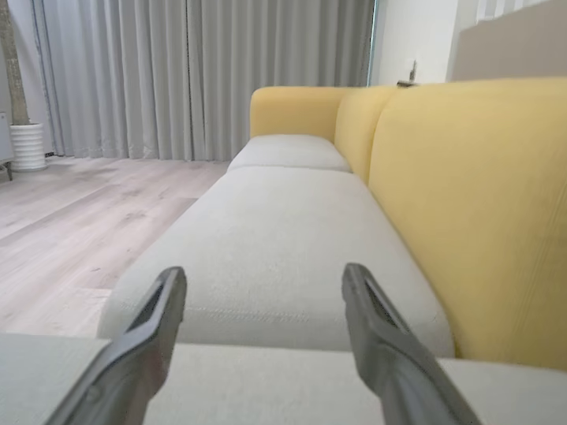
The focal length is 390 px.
- By what amount is the spot at 244,40 deeper than the spot at 371,132, in feet? Roughly is fine.
- about 6 feet
- Depth reading at the spot at 295,142, in feet? Roughly is fine.
- about 7 feet
- Which one is deeper in the image, the spot at 480,46 or the spot at 416,8?
- the spot at 416,8
- whether the spot at 532,71 is farther from the viewer than the spot at 190,254
Reply YES or NO.
- YES
- Give me the direct distance from the spot at 244,40 to the spot at 416,8. [feet] Roughly is fine.
- about 6 feet
